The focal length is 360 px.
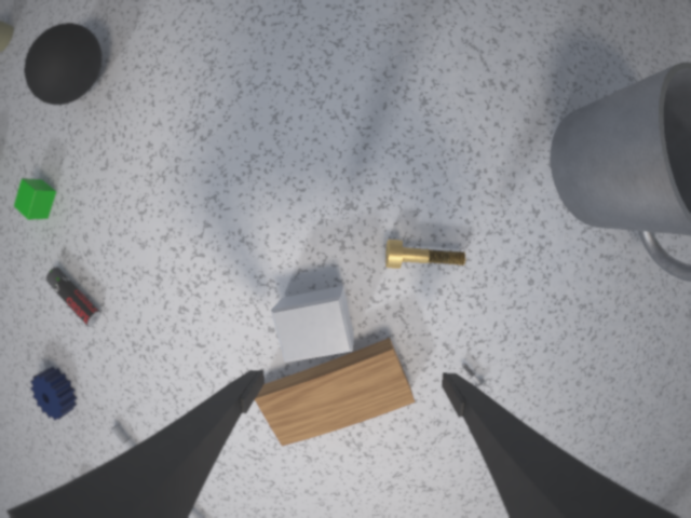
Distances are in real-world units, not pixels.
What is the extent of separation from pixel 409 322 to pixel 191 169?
154mm

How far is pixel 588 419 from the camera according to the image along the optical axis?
0.20m

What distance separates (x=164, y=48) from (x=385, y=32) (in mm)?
141

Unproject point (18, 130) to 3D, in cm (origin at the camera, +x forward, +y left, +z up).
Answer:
(19.4, 26.8, 10.6)

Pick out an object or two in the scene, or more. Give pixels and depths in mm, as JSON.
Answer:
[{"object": "bolt", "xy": [419, 255], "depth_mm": 183}, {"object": "mug", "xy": [632, 162], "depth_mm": 113}, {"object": "battery", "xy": [72, 297], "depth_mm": 193}, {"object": "block", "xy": [313, 324], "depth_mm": 170}, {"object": "gear", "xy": [53, 393], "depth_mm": 196}]

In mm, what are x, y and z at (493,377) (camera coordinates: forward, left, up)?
(201, -92, -73)

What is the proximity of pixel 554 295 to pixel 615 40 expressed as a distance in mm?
191

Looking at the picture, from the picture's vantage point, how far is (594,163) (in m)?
0.14

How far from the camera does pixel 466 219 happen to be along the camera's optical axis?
191 millimetres

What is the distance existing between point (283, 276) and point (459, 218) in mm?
103

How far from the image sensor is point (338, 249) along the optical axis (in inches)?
7.70

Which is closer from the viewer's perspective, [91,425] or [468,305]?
[468,305]

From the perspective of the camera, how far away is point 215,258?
19.9 cm

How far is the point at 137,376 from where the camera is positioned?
21.1 cm

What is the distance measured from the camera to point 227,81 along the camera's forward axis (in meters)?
0.19

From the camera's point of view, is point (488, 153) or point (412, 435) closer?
point (488, 153)

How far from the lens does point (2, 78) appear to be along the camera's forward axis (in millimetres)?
189
